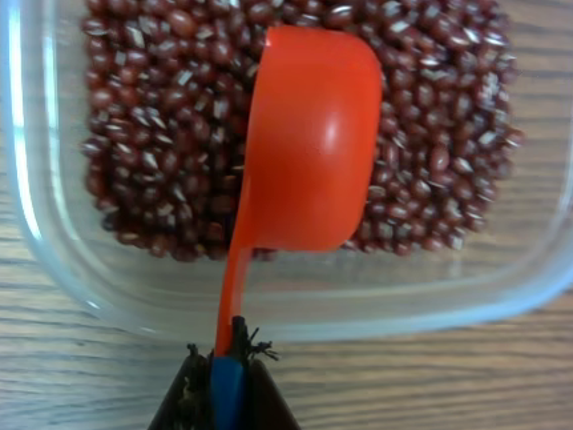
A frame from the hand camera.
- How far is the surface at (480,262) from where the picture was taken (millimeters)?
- Approximately 208 mm
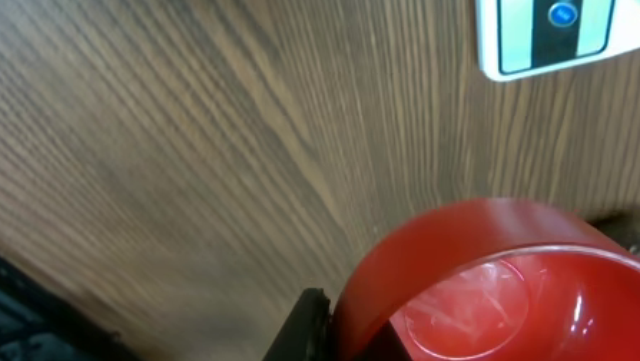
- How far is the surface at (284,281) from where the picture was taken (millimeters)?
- Approximately 371 mm
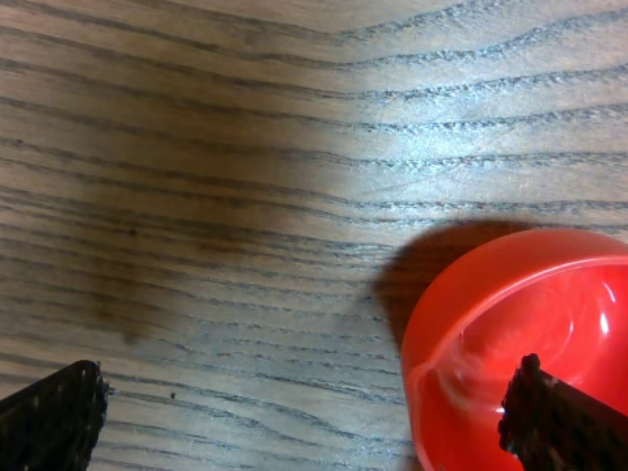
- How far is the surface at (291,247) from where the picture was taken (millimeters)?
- Approximately 106 mm
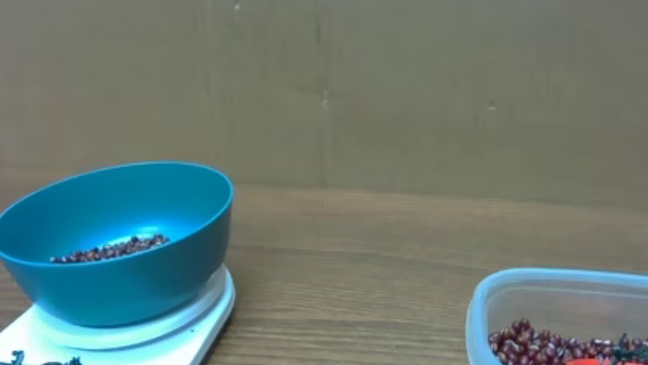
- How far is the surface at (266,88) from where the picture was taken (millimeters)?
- Approximately 629 mm
